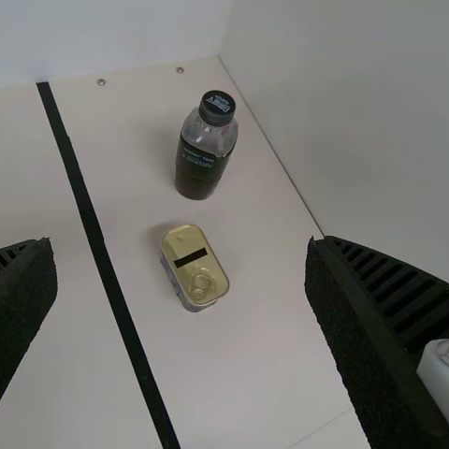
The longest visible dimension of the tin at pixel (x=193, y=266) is 103 millimetres.
